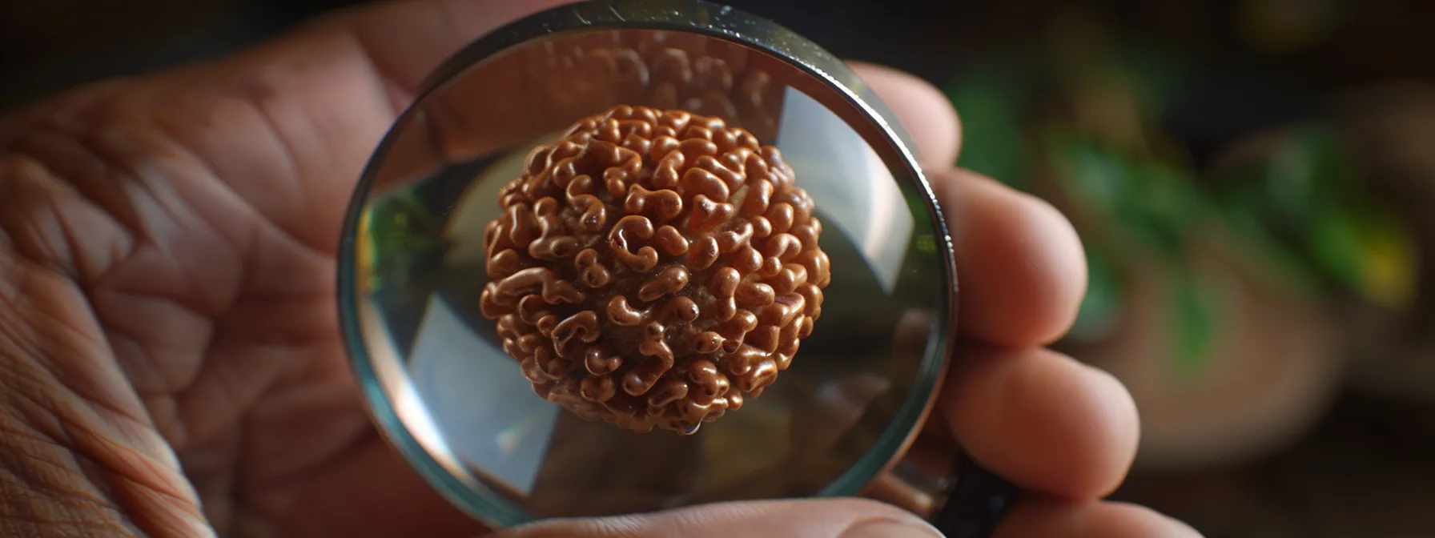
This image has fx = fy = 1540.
Tell me the depth offset from the glass lens surface at pixel (x=603, y=459) to the surface at (x=1075, y=154). Tell me briefly.

7.4 cm farther.

What depth would a depth sensor at the camera report for the brown textured bead? Tell me briefly.

It's 13.5 cm away.

Let me know the depth of the surface at (x=181, y=263). Tell me briefly.

16.7 cm, roughly.

I'd like to know which is nearer the camera: the surface at (x=146, y=106) or the surface at (x=684, y=181). Tell me briefly.

the surface at (x=684, y=181)

How far would I have to move to get from the glass lens surface at pixel (x=603, y=459) to the brown textured bead at pixel (x=653, y=267) in a straight line? Tell me briefly.

Best guess: 2.6 cm.

